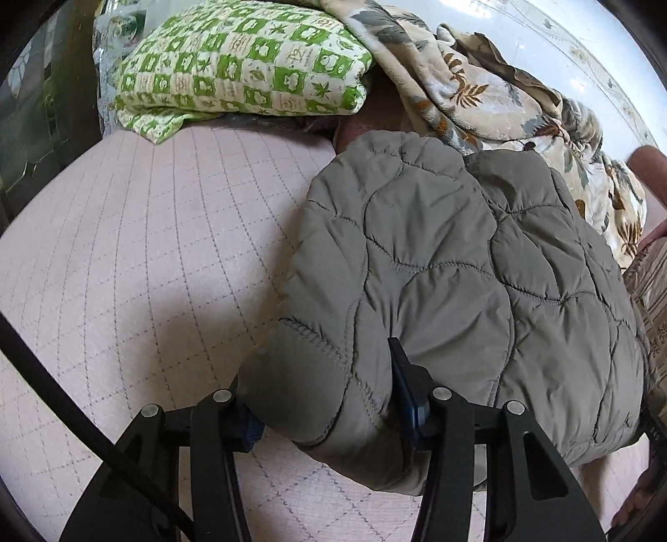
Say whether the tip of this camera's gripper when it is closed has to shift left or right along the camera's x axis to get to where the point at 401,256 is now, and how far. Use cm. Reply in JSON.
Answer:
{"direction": "right", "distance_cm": 3.7}

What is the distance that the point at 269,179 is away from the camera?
0.984 ft

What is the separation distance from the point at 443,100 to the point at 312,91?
18.6 centimetres

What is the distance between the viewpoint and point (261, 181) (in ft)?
0.963

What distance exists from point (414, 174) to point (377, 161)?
0.097ft

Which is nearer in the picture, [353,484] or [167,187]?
[353,484]

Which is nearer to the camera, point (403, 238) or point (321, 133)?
point (403, 238)

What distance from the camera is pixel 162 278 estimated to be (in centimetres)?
18.0

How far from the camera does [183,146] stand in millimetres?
313

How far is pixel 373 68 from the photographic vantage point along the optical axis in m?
0.275

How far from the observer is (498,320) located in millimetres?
109

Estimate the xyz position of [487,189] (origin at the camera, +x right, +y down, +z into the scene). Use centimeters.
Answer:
(13.2, -7.5, 18.0)

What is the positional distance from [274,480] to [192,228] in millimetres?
226

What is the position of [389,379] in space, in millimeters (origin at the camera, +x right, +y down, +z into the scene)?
(21, 37, 88)

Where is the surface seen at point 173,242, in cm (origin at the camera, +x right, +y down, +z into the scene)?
(-14.9, -3.4, 20.6)

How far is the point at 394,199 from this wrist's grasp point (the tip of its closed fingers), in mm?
95

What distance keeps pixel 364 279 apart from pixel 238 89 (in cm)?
34.2

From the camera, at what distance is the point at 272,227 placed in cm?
24.9

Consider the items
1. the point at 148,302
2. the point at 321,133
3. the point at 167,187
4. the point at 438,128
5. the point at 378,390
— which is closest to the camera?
the point at 378,390

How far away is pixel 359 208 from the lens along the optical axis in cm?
14.9

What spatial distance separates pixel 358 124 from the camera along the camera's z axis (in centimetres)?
37.2

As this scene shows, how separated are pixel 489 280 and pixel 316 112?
32.2 cm

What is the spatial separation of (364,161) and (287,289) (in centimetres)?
12.4

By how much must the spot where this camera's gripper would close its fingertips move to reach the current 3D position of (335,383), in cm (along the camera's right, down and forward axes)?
(0.1, 0.0, -4.9)

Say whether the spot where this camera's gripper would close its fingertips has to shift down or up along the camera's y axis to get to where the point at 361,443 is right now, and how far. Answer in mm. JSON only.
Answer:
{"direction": "down", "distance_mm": 22}

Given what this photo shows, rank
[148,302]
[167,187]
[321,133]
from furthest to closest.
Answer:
[321,133] > [167,187] > [148,302]

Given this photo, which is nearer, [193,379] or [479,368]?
[479,368]
